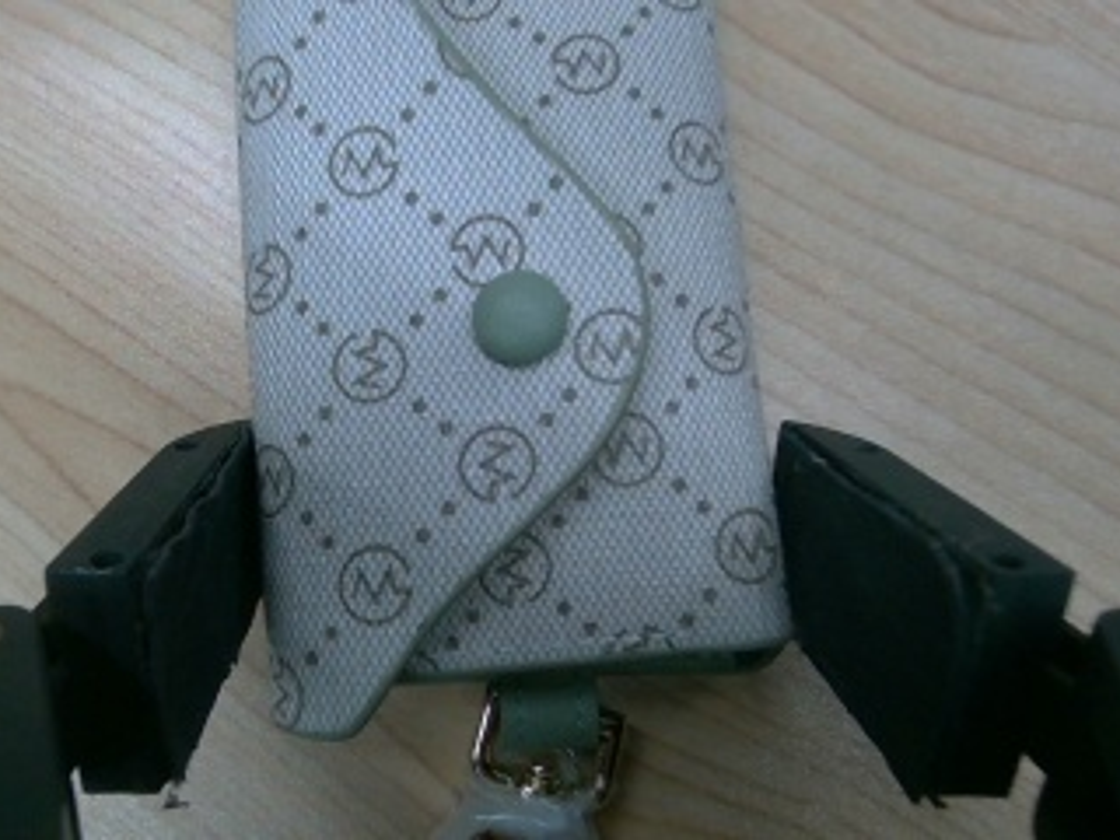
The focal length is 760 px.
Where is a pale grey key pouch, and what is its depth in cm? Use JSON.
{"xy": [505, 351], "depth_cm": 7.3}
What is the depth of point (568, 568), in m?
0.082
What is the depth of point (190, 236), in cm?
11.4
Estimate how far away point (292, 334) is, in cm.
7.8
